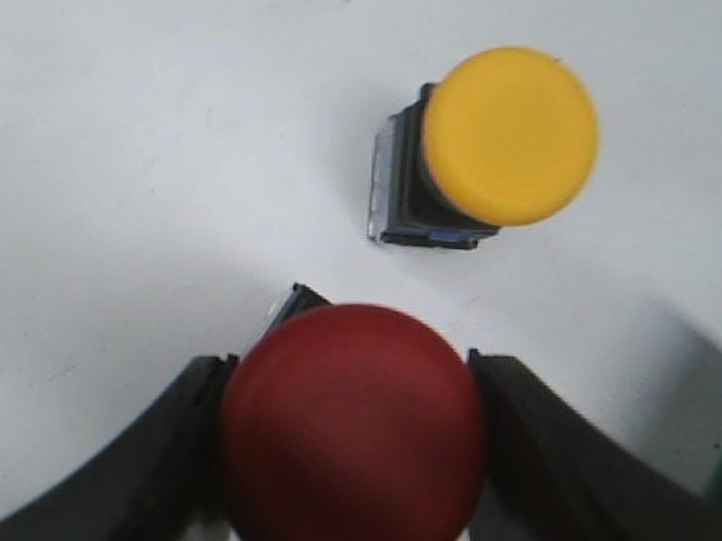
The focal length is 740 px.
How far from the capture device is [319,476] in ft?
0.33

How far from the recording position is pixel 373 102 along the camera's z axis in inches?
8.86

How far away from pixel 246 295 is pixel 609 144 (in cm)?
12.6

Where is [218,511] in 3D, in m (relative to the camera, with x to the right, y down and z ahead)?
(-0.021, 0.035, 0.111)

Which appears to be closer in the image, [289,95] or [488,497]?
[488,497]

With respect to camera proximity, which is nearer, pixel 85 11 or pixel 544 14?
pixel 85 11

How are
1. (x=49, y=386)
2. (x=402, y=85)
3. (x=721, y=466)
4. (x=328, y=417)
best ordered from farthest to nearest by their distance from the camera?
(x=402, y=85)
(x=49, y=386)
(x=721, y=466)
(x=328, y=417)

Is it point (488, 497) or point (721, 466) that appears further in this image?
point (721, 466)

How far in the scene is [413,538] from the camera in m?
0.10

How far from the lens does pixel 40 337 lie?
0.663 ft

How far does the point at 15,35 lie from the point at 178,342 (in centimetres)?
9.7

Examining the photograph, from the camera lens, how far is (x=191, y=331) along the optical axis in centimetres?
21.1

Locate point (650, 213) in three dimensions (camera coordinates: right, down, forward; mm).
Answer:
(94, -18, 242)

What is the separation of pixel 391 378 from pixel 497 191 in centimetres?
6.2

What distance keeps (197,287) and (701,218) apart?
164 mm

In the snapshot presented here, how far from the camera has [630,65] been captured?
0.799ft

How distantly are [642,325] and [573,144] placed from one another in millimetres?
105

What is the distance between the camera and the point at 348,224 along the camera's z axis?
0.22 meters

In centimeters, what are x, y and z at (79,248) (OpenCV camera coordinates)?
(-7.8, -0.6, 20.5)

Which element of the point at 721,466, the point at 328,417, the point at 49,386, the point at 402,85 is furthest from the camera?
the point at 402,85

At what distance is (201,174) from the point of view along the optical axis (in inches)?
8.39

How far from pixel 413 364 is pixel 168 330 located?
12.1 centimetres

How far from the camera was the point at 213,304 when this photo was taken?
0.696ft
